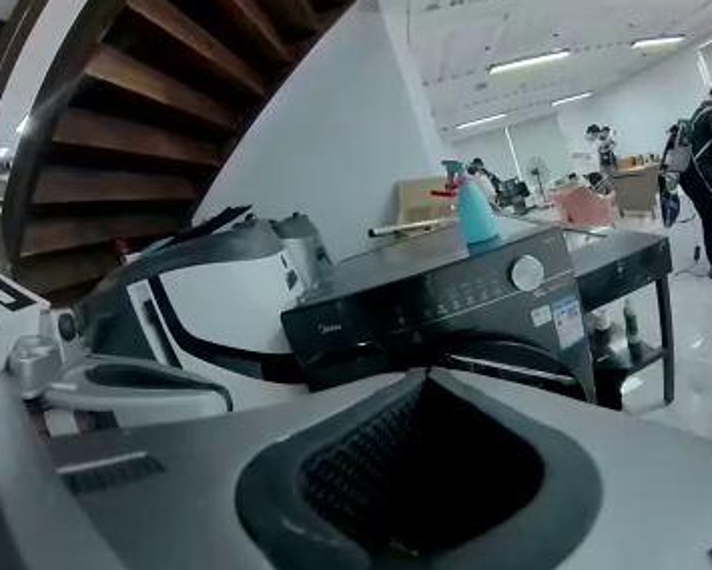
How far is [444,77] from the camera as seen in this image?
3546 millimetres

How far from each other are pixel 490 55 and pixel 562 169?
2.845 meters

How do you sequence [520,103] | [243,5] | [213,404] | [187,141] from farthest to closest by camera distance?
1. [520,103]
2. [187,141]
3. [243,5]
4. [213,404]

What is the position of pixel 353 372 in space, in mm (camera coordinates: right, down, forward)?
(-7, 174, 619)

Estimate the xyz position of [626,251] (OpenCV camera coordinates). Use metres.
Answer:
(0.971, -0.081, 0.826)

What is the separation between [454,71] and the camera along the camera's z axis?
3377mm

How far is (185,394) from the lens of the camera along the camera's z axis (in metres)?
0.176

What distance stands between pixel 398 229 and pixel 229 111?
139.0cm

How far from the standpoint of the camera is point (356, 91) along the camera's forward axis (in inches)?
69.22

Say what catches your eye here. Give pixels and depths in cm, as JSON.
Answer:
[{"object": "washing machine", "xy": [470, 298], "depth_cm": 53.3}]

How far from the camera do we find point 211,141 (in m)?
1.847

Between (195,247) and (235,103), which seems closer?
(195,247)

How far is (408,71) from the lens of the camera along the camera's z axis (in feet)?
6.172

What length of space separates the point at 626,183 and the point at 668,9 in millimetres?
2681

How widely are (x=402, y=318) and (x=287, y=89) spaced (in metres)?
1.883

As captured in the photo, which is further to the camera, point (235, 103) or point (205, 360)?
point (235, 103)

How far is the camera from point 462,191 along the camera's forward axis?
23.99 inches

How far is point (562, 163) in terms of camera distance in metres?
4.524
